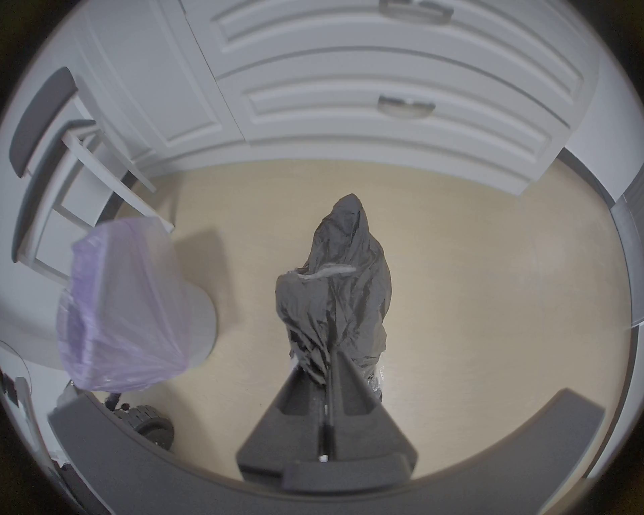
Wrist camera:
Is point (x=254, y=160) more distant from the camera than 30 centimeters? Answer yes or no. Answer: Yes.
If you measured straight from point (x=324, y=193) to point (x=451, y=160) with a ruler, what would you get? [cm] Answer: About 32.1 centimeters.
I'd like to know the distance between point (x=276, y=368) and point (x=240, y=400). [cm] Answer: About 10.2 centimeters.
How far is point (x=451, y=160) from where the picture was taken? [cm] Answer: About 32.2 centimeters.
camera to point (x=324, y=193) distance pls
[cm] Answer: About 39.0 centimeters.
